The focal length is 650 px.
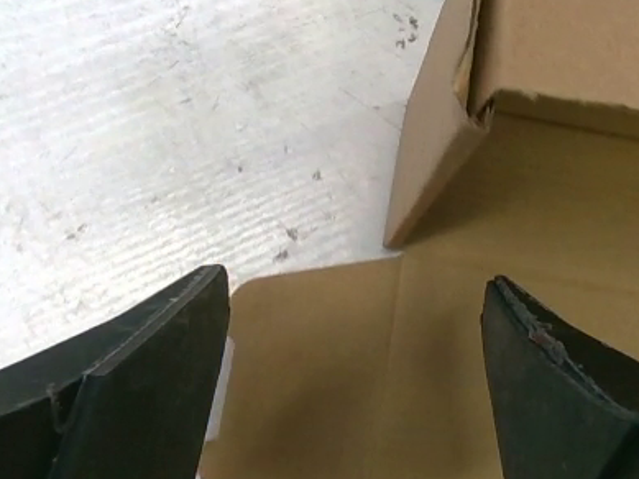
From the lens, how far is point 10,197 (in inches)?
7.47

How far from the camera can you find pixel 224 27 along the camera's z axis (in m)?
0.200

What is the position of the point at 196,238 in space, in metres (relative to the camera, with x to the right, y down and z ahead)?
(-0.035, 0.000, 0.192)

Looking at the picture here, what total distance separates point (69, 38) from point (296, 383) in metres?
0.122

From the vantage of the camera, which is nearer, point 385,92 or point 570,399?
point 570,399

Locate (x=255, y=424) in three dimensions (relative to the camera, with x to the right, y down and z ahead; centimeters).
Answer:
(-1.8, 5.2, 18.6)

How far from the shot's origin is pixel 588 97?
100 mm

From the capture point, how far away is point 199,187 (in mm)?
193

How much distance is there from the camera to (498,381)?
0.407 ft

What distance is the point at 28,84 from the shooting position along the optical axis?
194 mm

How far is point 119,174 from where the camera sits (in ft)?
0.631

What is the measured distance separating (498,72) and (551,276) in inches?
4.34

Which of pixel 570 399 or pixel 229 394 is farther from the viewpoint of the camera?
pixel 229 394

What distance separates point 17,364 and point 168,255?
98mm

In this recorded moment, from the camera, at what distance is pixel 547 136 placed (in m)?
0.196

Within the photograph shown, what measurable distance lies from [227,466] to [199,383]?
62 mm

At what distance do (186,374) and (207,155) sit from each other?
8.8 cm

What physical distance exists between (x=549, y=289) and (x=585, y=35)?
107mm

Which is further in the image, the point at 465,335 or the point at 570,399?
the point at 465,335

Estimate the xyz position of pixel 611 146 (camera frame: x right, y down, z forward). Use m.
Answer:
(0.093, -0.029, 0.197)

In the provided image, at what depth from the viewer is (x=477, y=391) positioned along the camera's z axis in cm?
19.0
